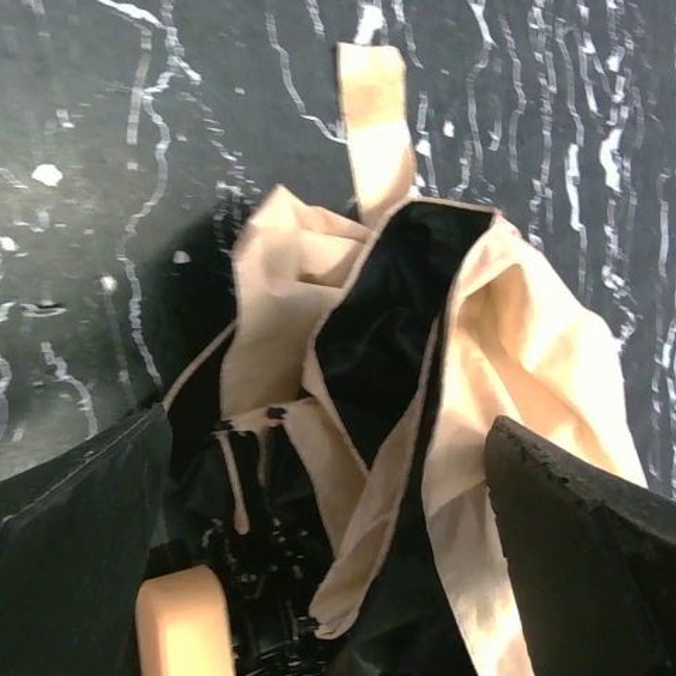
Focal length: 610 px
Q: Question for the scene: gripper goes 9.9 cm ahead in its facing direction — is the strap seen at (380, 158) still beyond it?
A: Yes.
Q: Please report the left/right offset of the strap seen at (380, 158) from the gripper. Report lengths in centimeters.
A: I'd say 2.4 cm to the right.
